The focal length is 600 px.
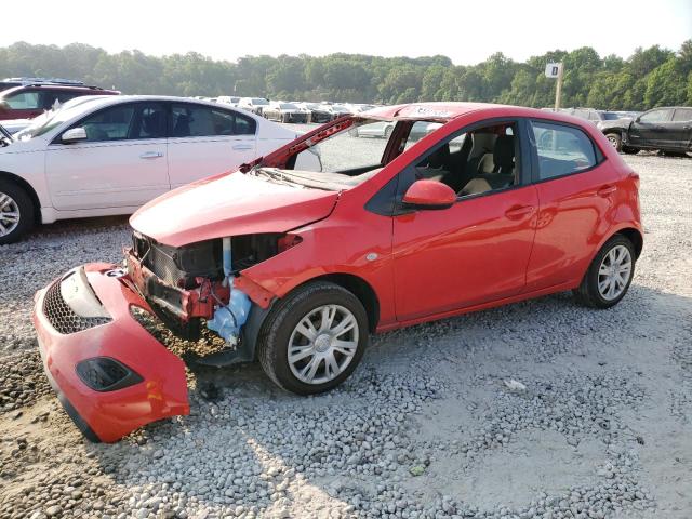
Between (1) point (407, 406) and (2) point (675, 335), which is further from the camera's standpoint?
(2) point (675, 335)

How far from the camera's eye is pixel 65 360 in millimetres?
3115

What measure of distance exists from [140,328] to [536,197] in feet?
9.36

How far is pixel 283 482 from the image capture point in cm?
286

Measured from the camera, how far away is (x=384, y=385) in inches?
150

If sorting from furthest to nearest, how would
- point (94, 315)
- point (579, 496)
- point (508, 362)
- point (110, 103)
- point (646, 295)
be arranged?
point (110, 103) > point (646, 295) > point (508, 362) > point (94, 315) > point (579, 496)

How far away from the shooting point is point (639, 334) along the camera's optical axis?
475cm

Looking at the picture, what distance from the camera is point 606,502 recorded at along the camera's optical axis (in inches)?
110

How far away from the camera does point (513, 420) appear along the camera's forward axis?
3.47m

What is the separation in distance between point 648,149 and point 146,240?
19.5 m

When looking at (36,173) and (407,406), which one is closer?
(407,406)

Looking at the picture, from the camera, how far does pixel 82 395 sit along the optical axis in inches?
117

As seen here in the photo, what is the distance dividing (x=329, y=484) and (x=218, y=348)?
5.07 feet

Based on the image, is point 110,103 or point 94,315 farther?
point 110,103

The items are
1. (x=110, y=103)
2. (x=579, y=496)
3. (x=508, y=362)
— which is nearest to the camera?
(x=579, y=496)

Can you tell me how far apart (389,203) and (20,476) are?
2.45 m

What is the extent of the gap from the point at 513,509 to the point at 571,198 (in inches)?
103

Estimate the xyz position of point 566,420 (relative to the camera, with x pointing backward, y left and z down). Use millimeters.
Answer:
(-3479, -1281, 935)

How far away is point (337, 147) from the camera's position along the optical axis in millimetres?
4938

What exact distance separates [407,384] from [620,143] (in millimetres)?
18888

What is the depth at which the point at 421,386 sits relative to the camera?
383 centimetres

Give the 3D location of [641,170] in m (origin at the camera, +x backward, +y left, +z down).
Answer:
(-15.52, -7.68, -2.32)

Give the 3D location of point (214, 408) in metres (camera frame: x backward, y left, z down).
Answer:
(-3.44, 0.76, 0.85)
